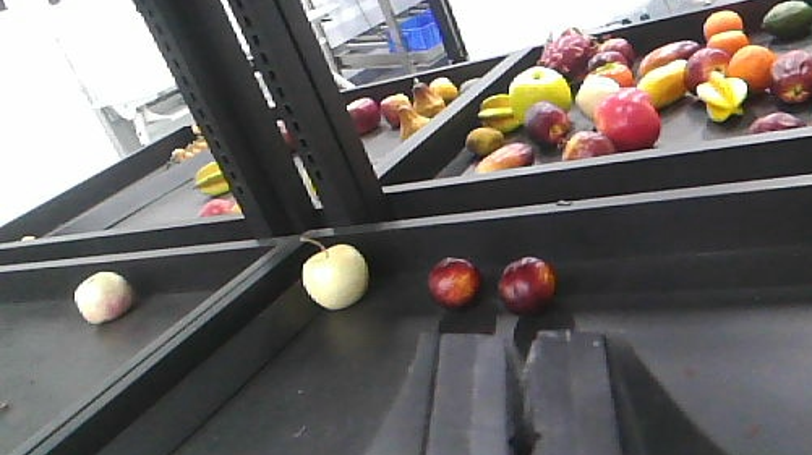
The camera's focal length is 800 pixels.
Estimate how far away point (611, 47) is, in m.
1.536
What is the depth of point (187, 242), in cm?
137.3
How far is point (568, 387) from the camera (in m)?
0.098
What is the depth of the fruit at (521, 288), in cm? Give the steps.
Actual size ~ 6.4 cm
Edge pixels: (501, 299), (555, 272)
Size in the image = sqrt((555 - 501)**2 + (299 - 272)**2) = 60 px
Depth = focal length * actual size / size in the image = 800 * 6.4 / 60 = 85.3 cm
